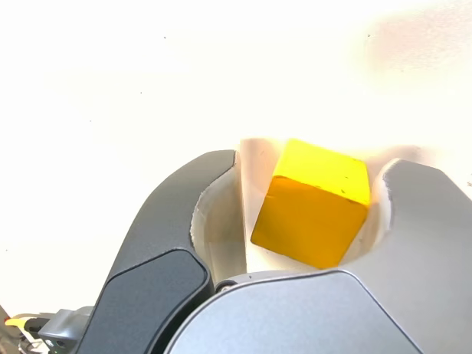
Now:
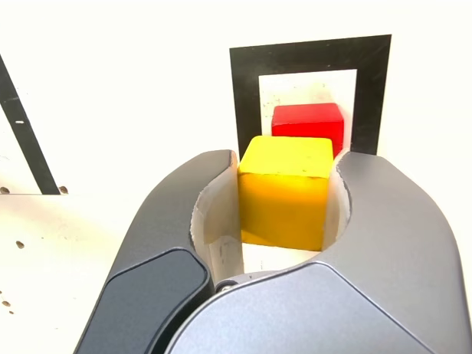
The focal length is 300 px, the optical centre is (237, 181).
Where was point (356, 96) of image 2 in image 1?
out of view
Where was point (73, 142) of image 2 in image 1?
out of view
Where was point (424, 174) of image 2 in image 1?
out of view
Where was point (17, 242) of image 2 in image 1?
out of view
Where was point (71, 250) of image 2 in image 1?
out of view
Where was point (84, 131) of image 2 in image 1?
out of view
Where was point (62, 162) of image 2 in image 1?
out of view
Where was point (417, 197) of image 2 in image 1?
moved
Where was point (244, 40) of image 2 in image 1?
out of view
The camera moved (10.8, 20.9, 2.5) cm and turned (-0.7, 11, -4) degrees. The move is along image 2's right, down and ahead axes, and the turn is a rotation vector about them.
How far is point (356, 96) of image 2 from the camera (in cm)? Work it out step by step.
In image 1: out of view, so can't triangulate
Estimated depth ≈ 19.1 cm
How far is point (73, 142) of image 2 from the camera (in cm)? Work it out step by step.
In image 1: out of view, so can't triangulate
Estimated depth ≈ 24.2 cm
